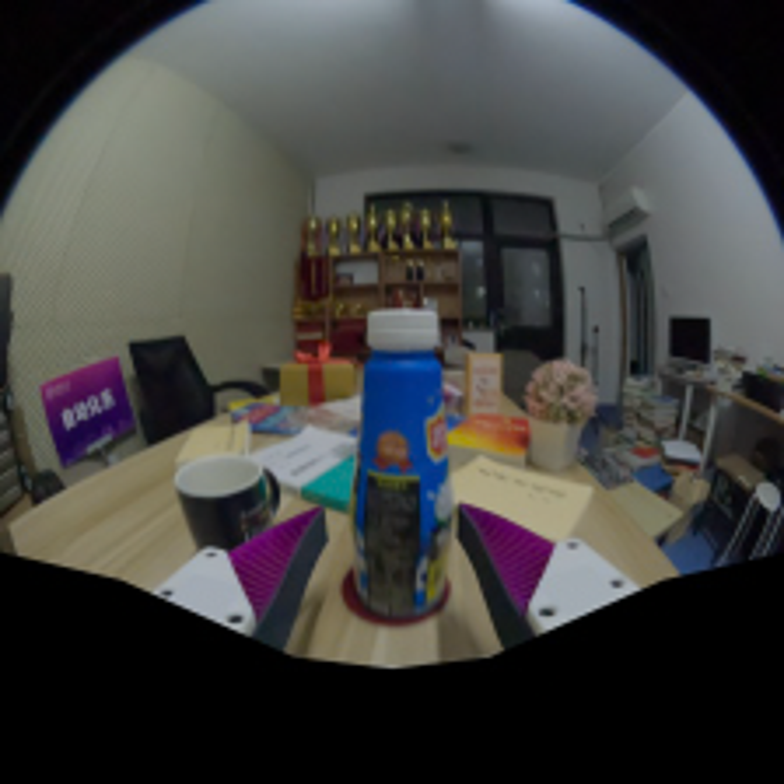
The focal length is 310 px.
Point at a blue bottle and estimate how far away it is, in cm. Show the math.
Location: (404, 530)
Endpoints: (358, 463), (446, 463)
Size in pixels = 446 - 358 = 88 px
Real size: about 4.7 cm
Distance from the camera = focal length * real size / size in pixels = 310 * 4.7 / 88 = 16.6 cm
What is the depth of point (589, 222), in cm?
294.3
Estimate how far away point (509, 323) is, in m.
3.38
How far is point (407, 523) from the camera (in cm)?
15.5
